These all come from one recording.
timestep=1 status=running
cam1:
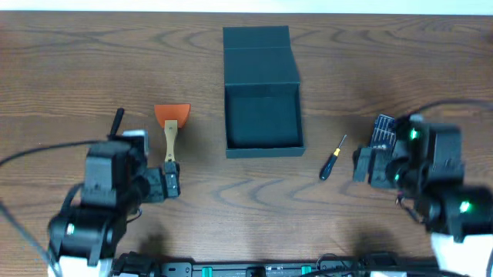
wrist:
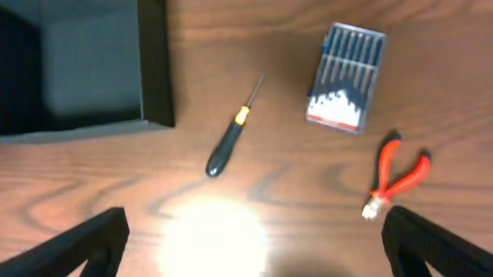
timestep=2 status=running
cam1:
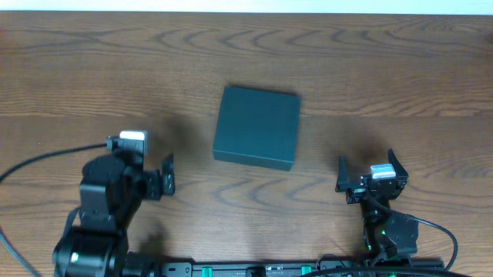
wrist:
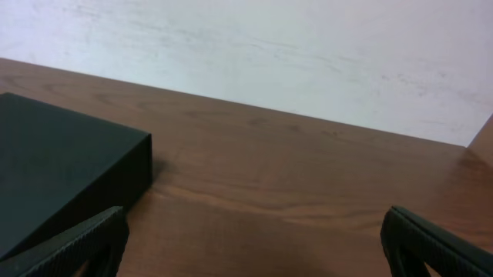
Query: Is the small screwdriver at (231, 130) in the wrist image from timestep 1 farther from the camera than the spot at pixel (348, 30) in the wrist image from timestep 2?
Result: Nope.
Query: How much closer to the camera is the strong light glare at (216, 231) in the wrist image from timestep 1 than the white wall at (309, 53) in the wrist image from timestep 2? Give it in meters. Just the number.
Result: 0.226
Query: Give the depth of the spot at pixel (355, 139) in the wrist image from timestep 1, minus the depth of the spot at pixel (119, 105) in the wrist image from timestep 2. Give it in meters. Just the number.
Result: -0.181
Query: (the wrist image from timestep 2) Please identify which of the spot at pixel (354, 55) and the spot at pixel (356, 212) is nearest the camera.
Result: spot at pixel (356, 212)
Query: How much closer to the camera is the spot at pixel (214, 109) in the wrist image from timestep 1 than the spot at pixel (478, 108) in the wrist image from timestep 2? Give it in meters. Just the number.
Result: 0.237
